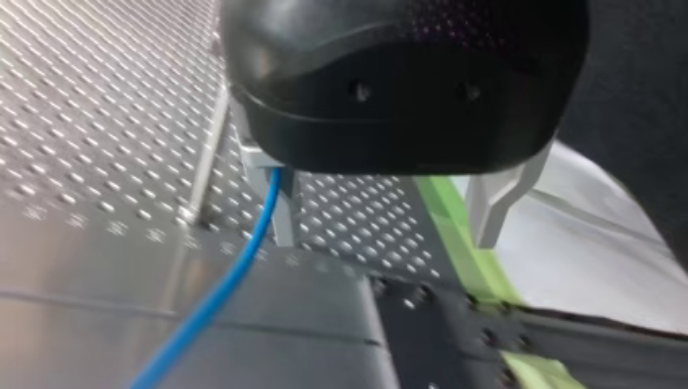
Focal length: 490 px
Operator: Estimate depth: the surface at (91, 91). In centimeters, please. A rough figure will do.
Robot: 36
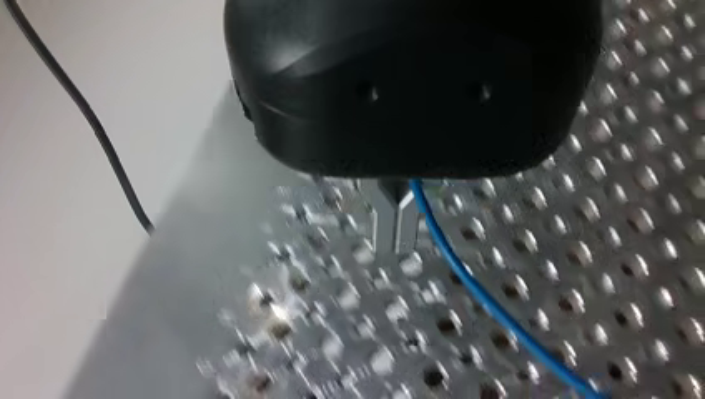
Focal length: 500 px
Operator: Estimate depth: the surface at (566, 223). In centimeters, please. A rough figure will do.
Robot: 20
